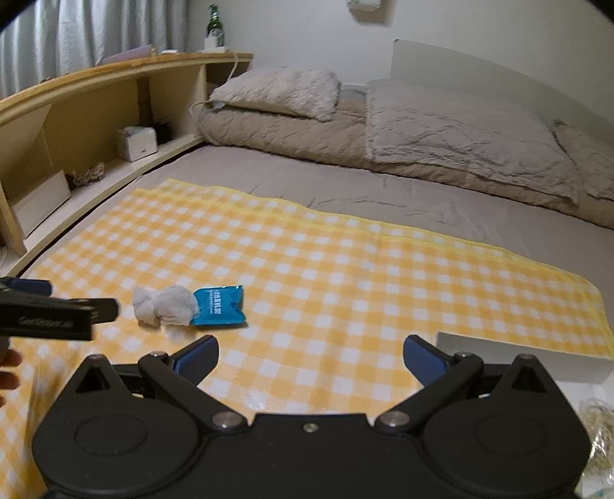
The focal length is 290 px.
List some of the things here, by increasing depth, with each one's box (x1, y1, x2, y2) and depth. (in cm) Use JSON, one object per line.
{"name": "crumpled white tissue", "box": [132, 285, 200, 326], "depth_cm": 29.0}
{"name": "blue plastic packet", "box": [191, 286, 246, 326], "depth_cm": 31.9}
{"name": "yellow checkered tablecloth", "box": [0, 181, 614, 497], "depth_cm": 35.8}
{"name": "small white box", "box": [116, 126, 157, 162], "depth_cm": 61.3}
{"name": "fluffy pillow", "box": [366, 80, 579, 203], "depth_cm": 63.9}
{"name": "beige quilted blanket", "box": [198, 91, 370, 169], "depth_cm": 70.9}
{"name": "fluffy pillow", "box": [210, 68, 340, 122], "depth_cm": 72.2}

